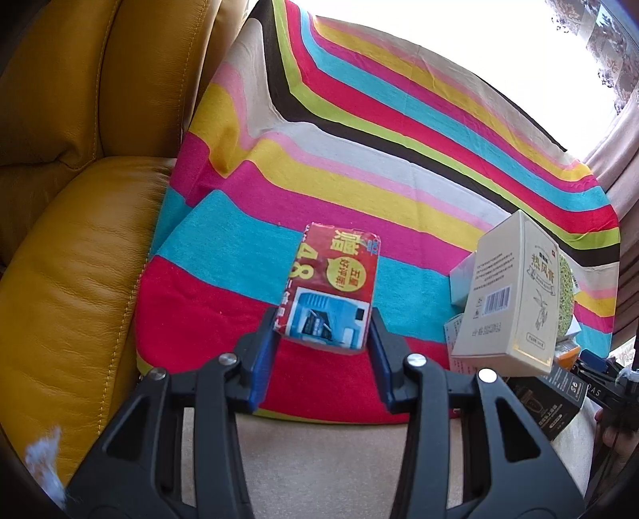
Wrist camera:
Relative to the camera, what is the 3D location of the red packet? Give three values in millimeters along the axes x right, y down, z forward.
[1, 24, 96]
